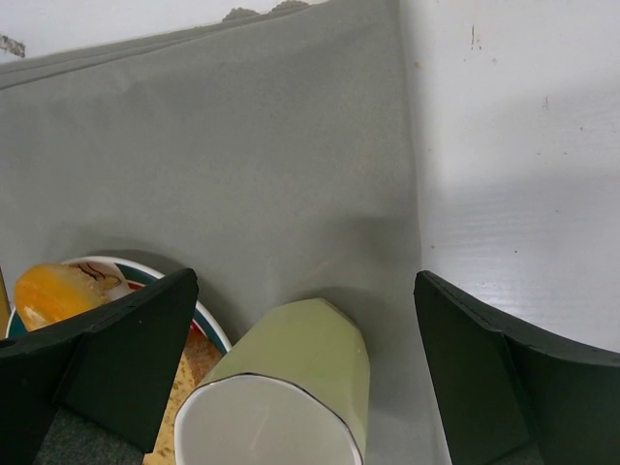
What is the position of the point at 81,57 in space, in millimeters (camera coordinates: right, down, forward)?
(-165, -120, 262)

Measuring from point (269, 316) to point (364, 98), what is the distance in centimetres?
13.7

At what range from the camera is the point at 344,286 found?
24.7cm

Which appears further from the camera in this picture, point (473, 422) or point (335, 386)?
point (335, 386)

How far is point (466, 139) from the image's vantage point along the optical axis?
0.22m

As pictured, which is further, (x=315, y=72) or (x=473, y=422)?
(x=315, y=72)

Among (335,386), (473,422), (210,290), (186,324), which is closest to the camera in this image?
(473,422)

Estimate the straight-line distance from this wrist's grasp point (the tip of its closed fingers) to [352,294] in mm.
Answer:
104

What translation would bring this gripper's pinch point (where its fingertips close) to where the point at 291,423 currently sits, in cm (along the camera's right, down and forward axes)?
(-0.6, 6.1, 0.7)

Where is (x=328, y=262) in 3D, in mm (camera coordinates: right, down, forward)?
(7, 21, 246)

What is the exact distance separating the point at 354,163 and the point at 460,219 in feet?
0.24

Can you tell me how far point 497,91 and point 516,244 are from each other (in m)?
0.09

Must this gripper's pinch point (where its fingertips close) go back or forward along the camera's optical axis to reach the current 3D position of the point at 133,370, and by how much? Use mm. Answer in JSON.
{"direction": "back", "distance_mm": 46}

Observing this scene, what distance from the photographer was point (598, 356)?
65mm

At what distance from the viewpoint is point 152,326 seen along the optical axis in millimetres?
113

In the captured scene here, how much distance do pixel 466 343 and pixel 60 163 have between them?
298mm

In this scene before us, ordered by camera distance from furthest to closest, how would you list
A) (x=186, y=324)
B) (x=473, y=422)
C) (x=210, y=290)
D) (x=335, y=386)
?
(x=210, y=290)
(x=335, y=386)
(x=186, y=324)
(x=473, y=422)

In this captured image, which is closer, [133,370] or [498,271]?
[133,370]

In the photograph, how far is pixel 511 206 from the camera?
0.23 meters

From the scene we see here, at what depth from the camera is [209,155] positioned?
24.9 centimetres

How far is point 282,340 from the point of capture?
7.14 inches

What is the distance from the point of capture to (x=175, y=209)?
10.34 inches

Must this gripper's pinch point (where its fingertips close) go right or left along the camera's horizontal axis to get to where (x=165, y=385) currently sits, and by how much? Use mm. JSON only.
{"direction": "left", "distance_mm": 44}

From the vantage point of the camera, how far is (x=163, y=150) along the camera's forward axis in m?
0.26

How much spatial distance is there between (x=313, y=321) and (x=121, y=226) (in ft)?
0.54

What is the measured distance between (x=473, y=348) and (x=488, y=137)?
0.17 metres

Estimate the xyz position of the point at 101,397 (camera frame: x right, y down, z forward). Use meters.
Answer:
(-0.051, 0.039, 0.088)
